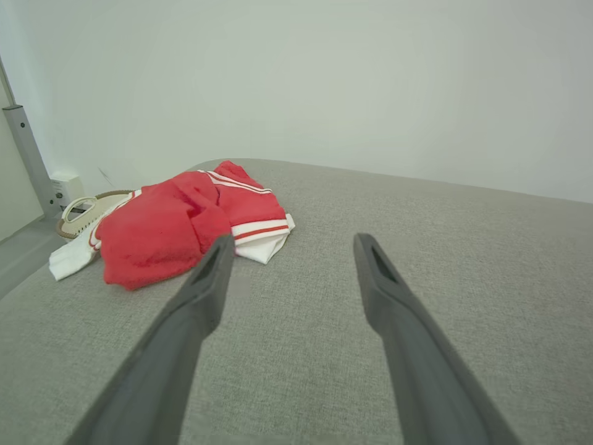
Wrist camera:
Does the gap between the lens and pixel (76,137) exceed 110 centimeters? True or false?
false
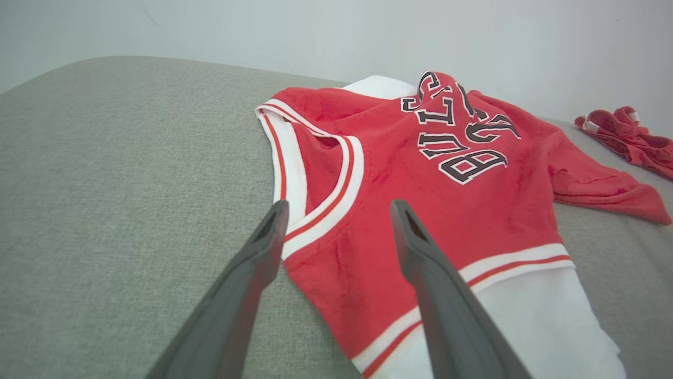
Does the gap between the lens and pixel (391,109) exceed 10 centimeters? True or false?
true
